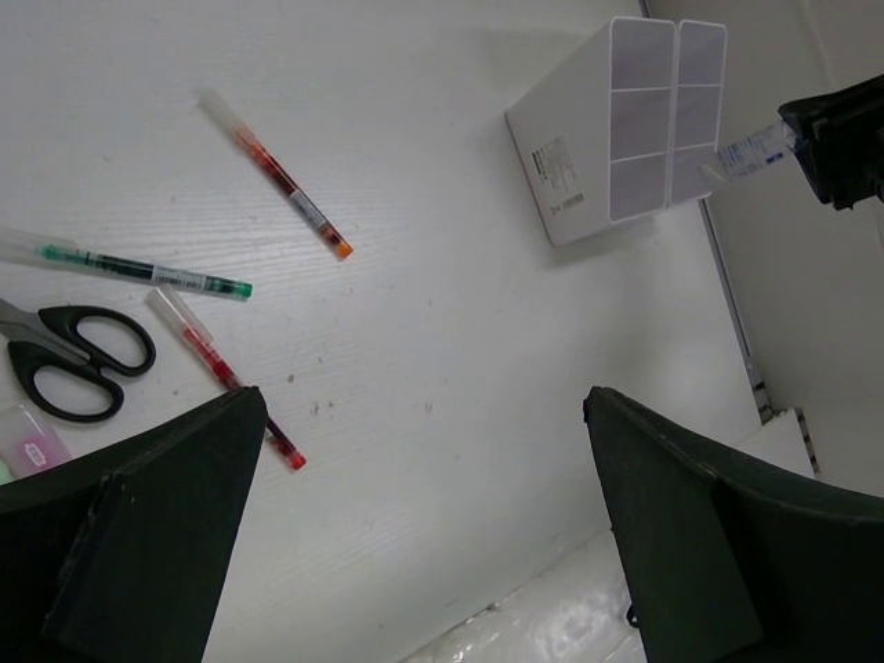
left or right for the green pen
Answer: left
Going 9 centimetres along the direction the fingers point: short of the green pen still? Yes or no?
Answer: yes
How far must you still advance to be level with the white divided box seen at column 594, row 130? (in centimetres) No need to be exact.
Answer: 33
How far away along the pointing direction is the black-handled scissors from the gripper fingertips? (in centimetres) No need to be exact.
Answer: 10
